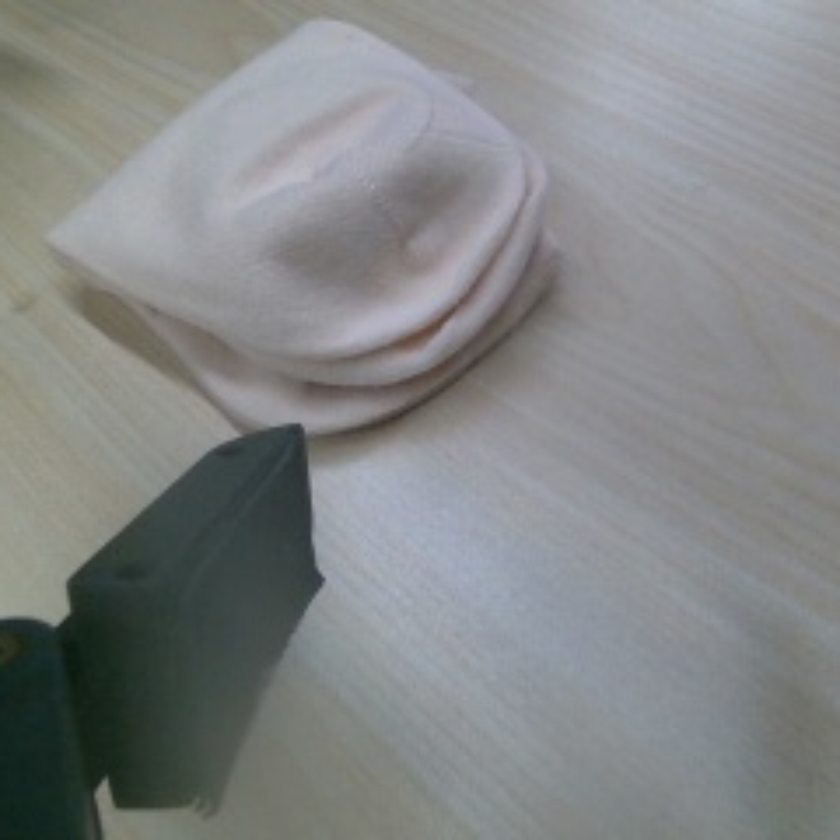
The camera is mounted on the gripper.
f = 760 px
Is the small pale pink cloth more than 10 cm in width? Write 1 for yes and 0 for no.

0

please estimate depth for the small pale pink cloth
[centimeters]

13.6 cm

